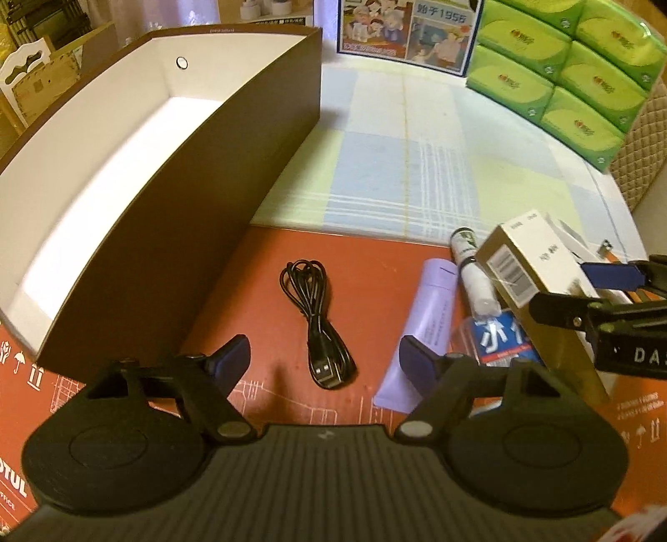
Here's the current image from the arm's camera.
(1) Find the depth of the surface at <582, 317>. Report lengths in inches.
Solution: Looks like 4.5 inches.
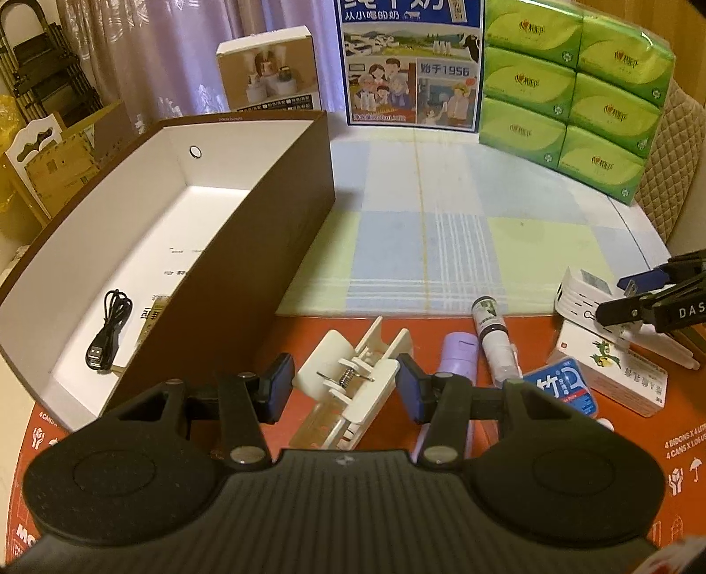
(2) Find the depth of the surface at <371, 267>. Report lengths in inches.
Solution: Looks like 12.5 inches.
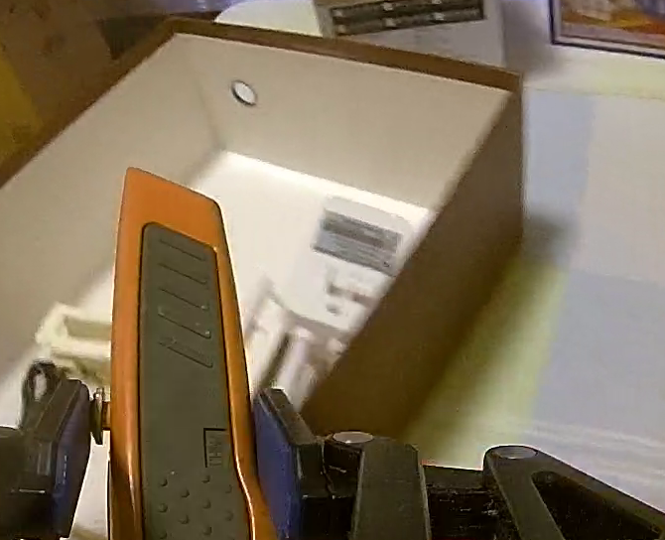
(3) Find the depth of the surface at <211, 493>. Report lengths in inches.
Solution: Looks like 4.9 inches.
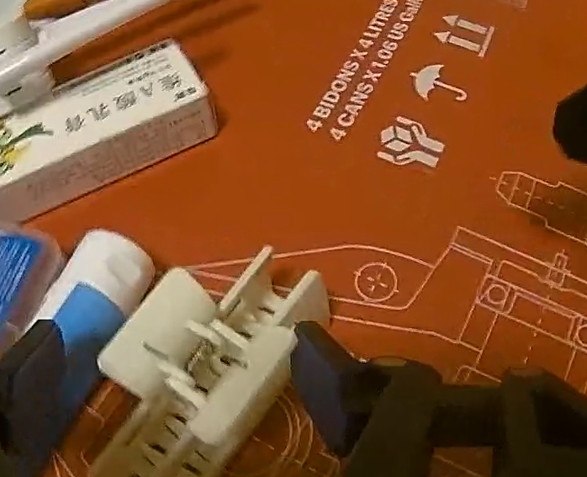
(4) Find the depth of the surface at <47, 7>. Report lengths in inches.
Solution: Looks like 11.3 inches.
